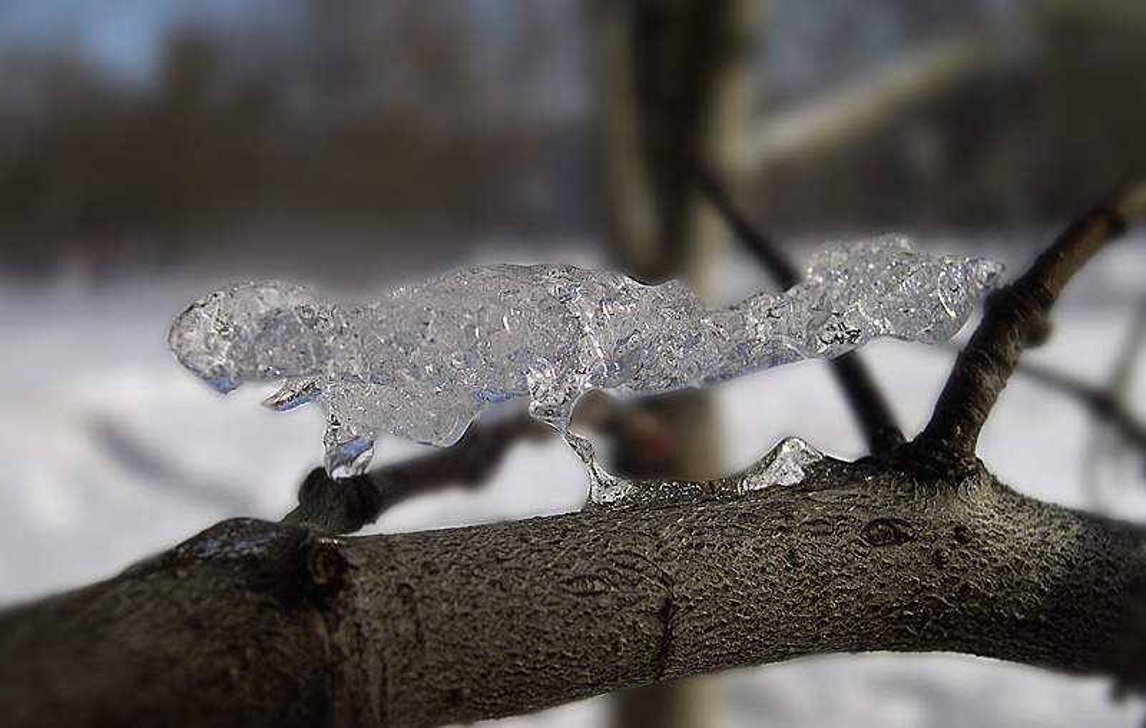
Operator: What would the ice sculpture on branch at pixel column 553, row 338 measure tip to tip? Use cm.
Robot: It measures roughly 10.7 centimetres.
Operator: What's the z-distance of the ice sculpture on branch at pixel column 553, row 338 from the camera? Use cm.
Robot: 16.5 centimetres.
